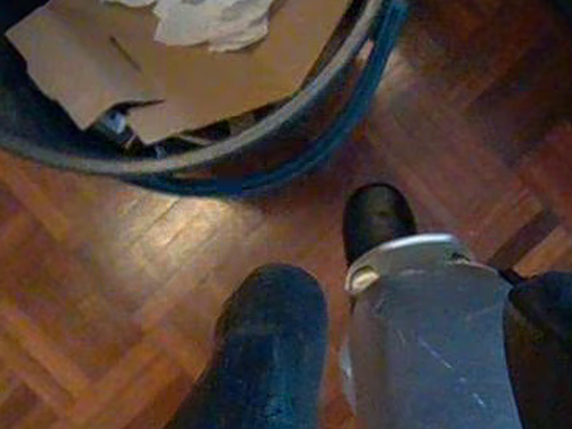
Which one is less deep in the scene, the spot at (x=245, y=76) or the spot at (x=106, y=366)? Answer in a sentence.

In this photo, of the spot at (x=245, y=76) and the spot at (x=106, y=366), the one closer to the camera is the spot at (x=245, y=76).

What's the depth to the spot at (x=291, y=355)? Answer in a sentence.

The spot at (x=291, y=355) has a depth from the camera of 0.074 metres.

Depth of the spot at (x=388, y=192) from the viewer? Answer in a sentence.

In camera coordinates, the spot at (x=388, y=192) has a depth of 0.612 metres.

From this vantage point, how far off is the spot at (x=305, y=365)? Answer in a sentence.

In camera coordinates, the spot at (x=305, y=365) has a depth of 0.075 metres.

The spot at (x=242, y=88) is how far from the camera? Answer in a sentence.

Measured from the camera, the spot at (x=242, y=88) is 0.466 metres away.

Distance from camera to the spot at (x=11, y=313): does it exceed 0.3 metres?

Yes.

